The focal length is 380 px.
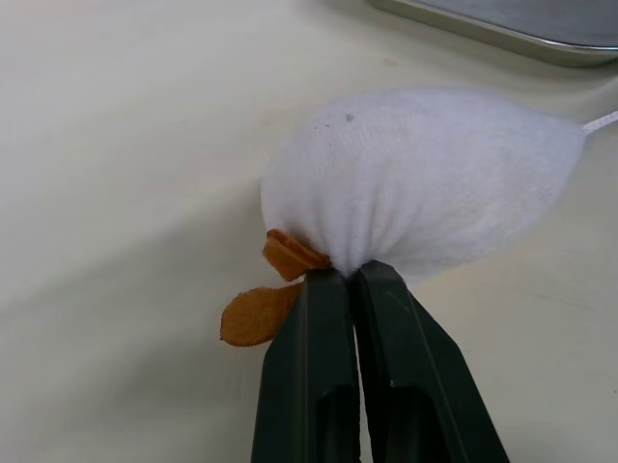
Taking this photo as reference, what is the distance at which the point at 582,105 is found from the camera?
0.169 meters

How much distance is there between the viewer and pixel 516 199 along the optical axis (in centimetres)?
10.6

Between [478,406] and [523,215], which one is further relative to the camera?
[523,215]

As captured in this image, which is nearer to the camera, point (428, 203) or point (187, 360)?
point (428, 203)

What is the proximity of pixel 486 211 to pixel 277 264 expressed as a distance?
5.7 centimetres

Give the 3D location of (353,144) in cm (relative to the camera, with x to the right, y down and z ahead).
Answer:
(1.0, -2.2, 9.2)

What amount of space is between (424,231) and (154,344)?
0.091 metres

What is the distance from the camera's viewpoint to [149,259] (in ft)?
0.473

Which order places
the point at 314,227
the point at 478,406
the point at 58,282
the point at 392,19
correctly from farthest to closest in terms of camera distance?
the point at 392,19
the point at 58,282
the point at 314,227
the point at 478,406

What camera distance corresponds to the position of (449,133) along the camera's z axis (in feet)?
0.310

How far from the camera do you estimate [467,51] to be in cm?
20.2

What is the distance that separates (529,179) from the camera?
0.110m

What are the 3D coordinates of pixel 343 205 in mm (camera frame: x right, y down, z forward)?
(7, -6, 87)

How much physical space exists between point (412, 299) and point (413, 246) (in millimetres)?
22

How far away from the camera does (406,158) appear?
0.091 metres

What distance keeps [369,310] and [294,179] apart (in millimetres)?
40

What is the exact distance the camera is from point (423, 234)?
93 millimetres

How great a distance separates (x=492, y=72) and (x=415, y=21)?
0.213 ft

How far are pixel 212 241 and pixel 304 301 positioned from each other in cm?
8.2

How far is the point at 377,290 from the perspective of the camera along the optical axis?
7.5cm

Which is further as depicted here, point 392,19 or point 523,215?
point 392,19

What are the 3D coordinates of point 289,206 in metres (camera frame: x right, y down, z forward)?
(-0.006, -0.006, 0.094)

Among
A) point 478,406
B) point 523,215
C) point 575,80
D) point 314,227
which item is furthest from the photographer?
point 575,80
